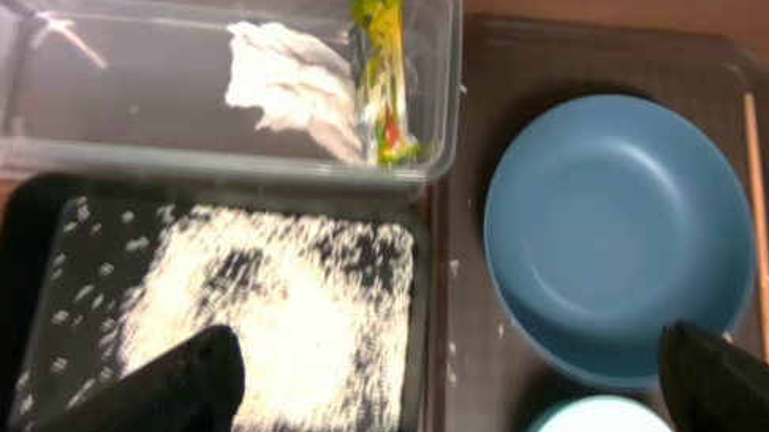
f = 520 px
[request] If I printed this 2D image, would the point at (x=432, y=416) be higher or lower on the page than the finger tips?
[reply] The point at (x=432, y=416) is lower in the 2D image.
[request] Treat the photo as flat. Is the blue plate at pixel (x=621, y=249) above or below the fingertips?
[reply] The blue plate at pixel (x=621, y=249) appears above the fingertips in the photo.
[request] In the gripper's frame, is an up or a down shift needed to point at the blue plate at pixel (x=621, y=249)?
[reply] It's down.
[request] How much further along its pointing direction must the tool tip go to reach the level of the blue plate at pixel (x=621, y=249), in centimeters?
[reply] 26.3cm ahead.
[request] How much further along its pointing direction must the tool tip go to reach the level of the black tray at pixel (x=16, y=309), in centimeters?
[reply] 17.8cm ahead.
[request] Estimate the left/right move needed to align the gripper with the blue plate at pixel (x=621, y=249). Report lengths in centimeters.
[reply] Around 13.6cm right.
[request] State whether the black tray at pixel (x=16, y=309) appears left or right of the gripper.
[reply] Left, as far as I can tell.
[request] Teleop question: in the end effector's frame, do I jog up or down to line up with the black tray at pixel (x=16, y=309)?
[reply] It's down in the gripper's frame.
